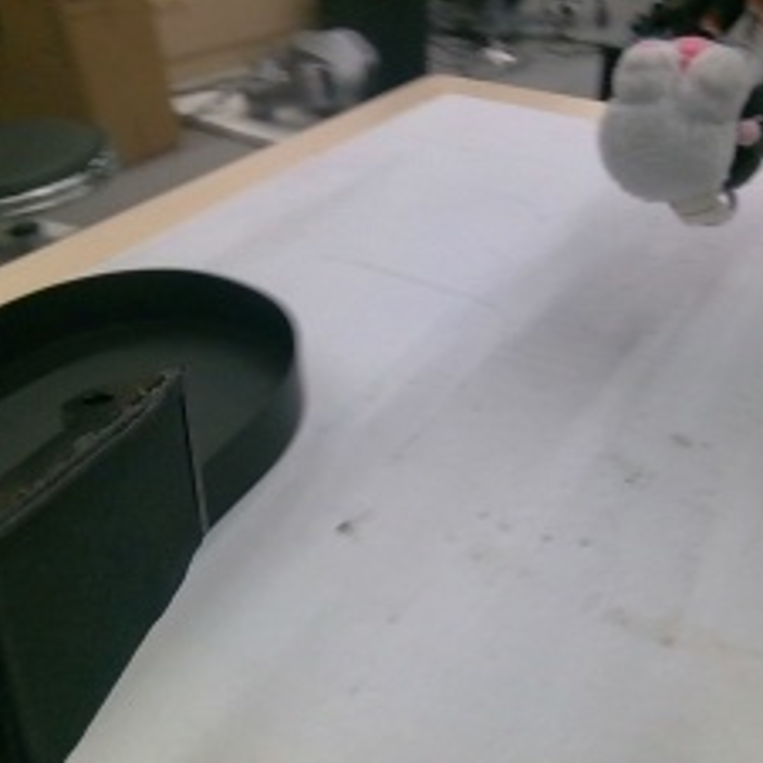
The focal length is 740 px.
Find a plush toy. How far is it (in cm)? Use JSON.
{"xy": [687, 79], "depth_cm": 24.2}
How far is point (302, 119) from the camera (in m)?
2.460
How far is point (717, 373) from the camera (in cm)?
35.7
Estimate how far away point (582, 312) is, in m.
0.397
